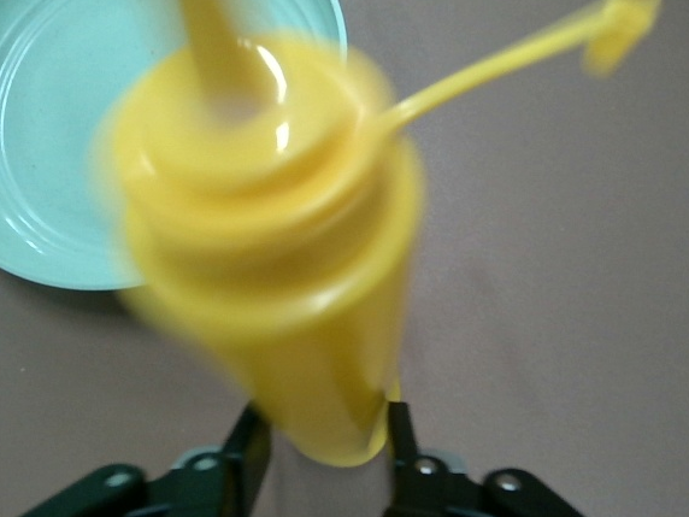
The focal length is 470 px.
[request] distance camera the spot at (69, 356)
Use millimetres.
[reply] 211 millimetres
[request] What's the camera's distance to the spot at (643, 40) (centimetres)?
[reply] 21.8 centimetres
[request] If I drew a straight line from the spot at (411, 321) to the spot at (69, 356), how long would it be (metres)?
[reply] 0.153 metres
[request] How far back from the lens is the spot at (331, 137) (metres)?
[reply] 0.068 metres
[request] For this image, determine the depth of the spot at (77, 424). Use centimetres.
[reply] 20.4 centimetres
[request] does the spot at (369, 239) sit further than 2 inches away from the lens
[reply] Yes
